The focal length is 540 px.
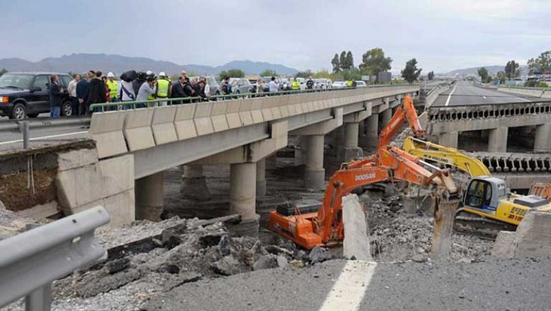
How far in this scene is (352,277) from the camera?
620 cm

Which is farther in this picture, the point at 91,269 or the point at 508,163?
the point at 508,163

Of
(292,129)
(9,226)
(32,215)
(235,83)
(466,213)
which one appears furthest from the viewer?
(235,83)

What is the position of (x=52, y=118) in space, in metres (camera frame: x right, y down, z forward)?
(-5.56, -0.91, 13.47)

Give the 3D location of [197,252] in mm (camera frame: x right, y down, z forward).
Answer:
(-1036, 1287, 7172)

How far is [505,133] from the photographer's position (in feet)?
154

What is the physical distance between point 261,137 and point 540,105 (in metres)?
35.3

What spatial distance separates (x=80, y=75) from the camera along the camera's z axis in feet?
62.5

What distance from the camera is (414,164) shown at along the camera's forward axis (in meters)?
14.5

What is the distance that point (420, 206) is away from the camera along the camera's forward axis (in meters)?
22.3

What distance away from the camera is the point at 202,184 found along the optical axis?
31625 mm

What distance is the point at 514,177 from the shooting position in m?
29.3

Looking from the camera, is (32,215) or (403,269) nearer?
(403,269)

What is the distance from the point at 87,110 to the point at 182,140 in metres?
2.87

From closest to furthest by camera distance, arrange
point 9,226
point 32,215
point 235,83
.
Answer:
point 9,226, point 32,215, point 235,83

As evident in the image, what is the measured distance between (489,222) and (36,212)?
14.5 m

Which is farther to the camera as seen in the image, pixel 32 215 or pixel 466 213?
pixel 466 213

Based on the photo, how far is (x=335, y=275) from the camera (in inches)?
245

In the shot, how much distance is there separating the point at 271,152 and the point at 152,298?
19257mm

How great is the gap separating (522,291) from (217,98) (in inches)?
624

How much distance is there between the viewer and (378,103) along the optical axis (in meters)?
60.3

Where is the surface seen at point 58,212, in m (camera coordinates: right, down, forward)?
(-4.12, 1.07, 10.30)

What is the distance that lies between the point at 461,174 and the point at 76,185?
56.9 feet
